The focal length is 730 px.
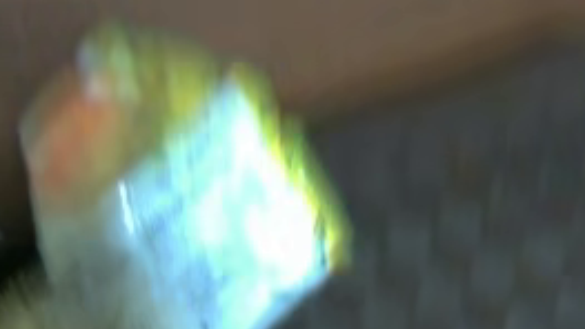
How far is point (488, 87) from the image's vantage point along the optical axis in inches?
9.60

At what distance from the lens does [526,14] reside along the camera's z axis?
0.27 metres

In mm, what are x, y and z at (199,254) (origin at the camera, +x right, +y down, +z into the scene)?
(-21, 20, 162)

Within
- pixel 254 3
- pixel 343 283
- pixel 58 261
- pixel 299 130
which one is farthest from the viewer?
pixel 254 3

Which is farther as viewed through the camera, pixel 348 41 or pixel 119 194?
pixel 348 41

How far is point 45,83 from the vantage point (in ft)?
0.69

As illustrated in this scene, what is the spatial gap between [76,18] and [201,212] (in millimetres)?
97

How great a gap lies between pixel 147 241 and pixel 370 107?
0.320 ft

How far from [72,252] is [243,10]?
0.12m

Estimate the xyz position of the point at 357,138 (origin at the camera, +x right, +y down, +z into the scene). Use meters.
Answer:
(0.018, -0.007, 0.224)

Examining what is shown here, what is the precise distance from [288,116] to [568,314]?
96 mm

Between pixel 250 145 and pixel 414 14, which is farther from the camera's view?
pixel 414 14

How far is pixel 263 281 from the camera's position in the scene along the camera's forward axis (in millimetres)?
168

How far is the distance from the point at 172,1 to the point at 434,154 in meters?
0.10

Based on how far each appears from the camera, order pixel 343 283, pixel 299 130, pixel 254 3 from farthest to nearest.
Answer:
pixel 254 3
pixel 299 130
pixel 343 283

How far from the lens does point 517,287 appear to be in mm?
213

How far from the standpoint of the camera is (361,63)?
9.51 inches

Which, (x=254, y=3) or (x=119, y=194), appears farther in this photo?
(x=254, y=3)

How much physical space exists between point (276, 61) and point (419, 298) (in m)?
0.09

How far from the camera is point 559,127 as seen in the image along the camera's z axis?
0.24 meters

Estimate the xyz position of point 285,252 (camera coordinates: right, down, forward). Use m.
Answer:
(-0.002, 0.020, 0.169)

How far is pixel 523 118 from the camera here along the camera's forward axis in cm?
24.1

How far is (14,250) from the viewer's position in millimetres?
184
